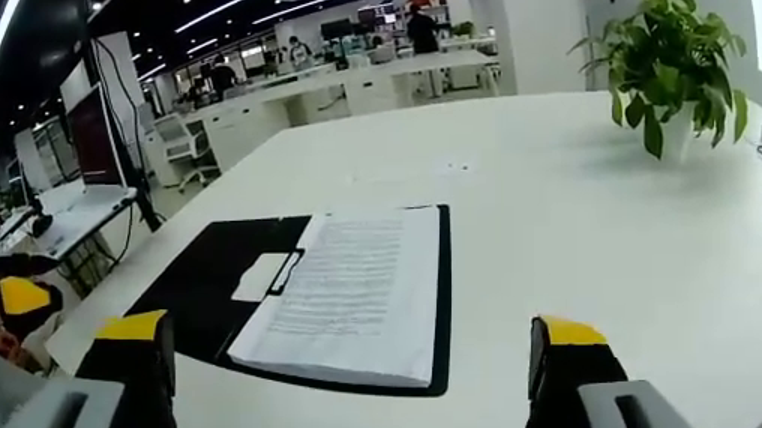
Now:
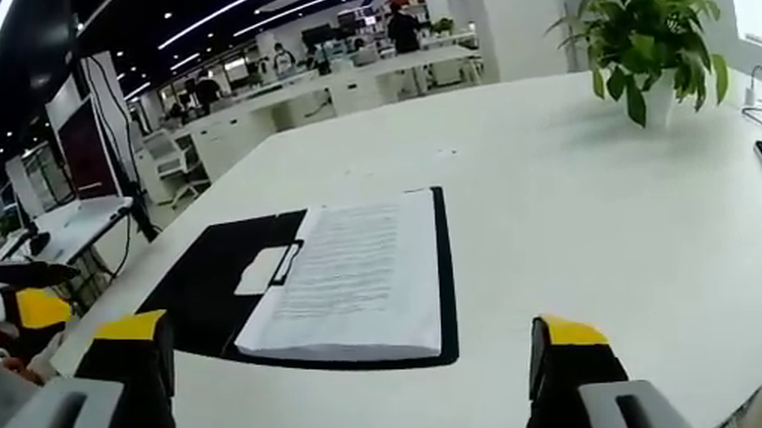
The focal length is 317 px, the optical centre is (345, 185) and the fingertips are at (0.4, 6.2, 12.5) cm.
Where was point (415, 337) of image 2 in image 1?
[406, 366]
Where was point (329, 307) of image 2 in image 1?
[324, 325]
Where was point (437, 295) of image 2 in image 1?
[433, 322]
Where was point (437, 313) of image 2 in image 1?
[430, 342]
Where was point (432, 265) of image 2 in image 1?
[431, 290]
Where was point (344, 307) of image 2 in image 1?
[339, 327]
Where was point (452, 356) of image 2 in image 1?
[441, 388]
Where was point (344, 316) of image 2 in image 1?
[338, 336]
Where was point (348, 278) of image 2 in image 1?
[346, 296]
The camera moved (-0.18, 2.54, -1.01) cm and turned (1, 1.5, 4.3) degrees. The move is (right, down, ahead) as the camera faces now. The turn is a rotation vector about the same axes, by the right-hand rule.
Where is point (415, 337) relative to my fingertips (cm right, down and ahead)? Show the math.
In image 1: (406, 366)
Lens distortion: too large to triangulate
Estimated depth ≈ 25.2 cm
Right of the camera ≈ 6.1 cm
Down from the camera ≈ 13.4 cm
From the fingertips = (right, down, depth) - fingertips = (6.1, 13.4, 25.2) - (0.4, 6.2, 12.5) = (5.7, 7.2, 12.7) cm
Between the fingers? no
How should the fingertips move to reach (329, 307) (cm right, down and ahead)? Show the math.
In image 1: (324, 325)
Lens distortion: too large to triangulate
Estimated depth ≈ 32.3 cm
Right of the camera ≈ -1.8 cm
Down from the camera ≈ 13.1 cm
From the fingertips = (right, down, depth) - fingertips = (-1.8, 13.1, 32.3) - (0.4, 6.2, 12.5) = (-2.2, 6.9, 19.8) cm
Between the fingers? no
